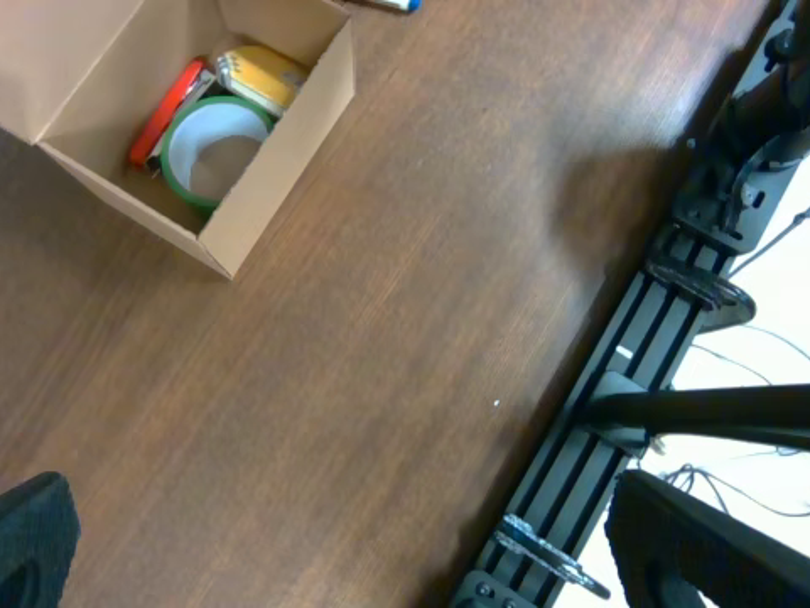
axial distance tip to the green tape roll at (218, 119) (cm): 37.7
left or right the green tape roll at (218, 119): left
